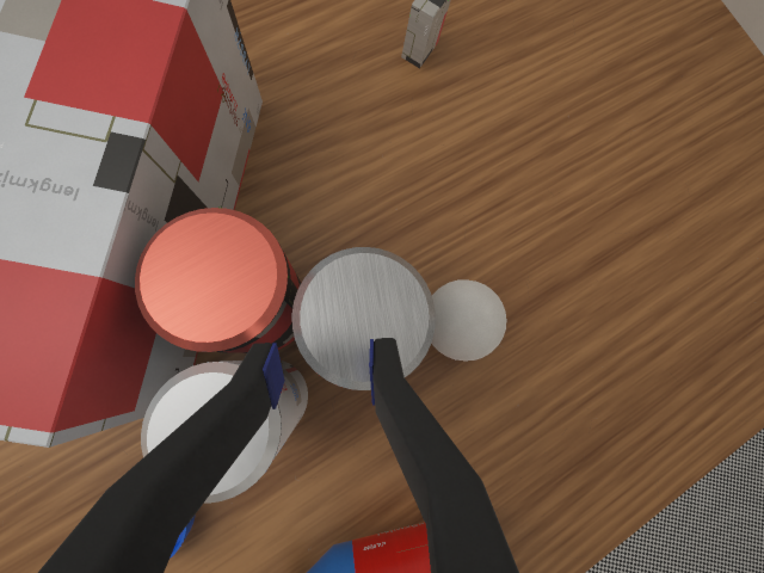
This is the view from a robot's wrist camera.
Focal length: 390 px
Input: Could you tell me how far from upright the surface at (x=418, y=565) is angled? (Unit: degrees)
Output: Approximately 52 degrees
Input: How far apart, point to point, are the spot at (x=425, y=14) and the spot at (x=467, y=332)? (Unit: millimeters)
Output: Approximately 234 millimetres
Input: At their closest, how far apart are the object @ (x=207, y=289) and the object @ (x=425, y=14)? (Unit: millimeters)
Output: Approximately 209 millimetres
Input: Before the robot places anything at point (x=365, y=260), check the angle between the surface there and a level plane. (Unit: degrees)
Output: Approximately 0 degrees
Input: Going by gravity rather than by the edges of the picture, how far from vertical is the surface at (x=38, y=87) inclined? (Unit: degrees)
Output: Approximately 90 degrees
